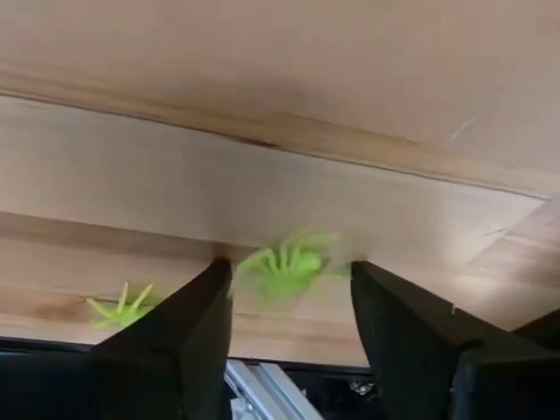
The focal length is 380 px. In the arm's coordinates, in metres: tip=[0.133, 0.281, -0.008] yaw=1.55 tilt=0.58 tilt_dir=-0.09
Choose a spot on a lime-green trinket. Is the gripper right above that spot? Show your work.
Lime-green trinket: pixel (293, 259)
Going straight down, the gripper lands at: (299, 273)
Gap right in the image ~ -0.003 m
Gap up in the image ~ 0.007 m
Image right, in the arm's axes = (cos(yaw), sin(yaw)) = (cos(1.55), sin(1.55)) = (0.021, 1.000)
Image up, in the arm's axes = (-sin(yaw), cos(yaw)) = (-1.000, 0.021)
Move = gap right * image right + gap up * image up = -0.003 * (0.021, 1.000) + 0.007 * (-1.000, 0.021) = (-0.007, -0.003) m
Target = tip + move = (0.133, 0.281) + (-0.007, -0.003) = (0.126, 0.278) m
Length of the move = sqrt((-0.007)**2 + (-0.003)**2) = 0.008 m
Lined up (within 0.02 m)? 0.008 < 0.02, so yes
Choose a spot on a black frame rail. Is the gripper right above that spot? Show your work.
Black frame rail: pixel (330, 383)
Going straight down, the gripper lands at: (299, 273)
Gap right in the image ~ 0.023 m
Gap up in the image ~ -0.109 m
Image right, in the arm's axes = (cos(yaw), sin(yaw)) = (cos(1.55), sin(1.55)) = (0.021, 1.000)
Image up, in the arm's axes = (-sin(yaw), cos(yaw)) = (-1.000, 0.021)
Move = gap right * image right + gap up * image up = 0.023 * (0.021, 1.000) + (-0.109) * (-1.000, 0.021) = (0.109, 0.021) m
Target = tip + move = (0.133, 0.281) + (0.109, 0.021) = (0.242, 0.302) m
Length of the move = sqrt(0.109**2 + 0.021**2) = 0.111 m
Lined up (within 0.02 m)? 0.111 >= 0.02, so no
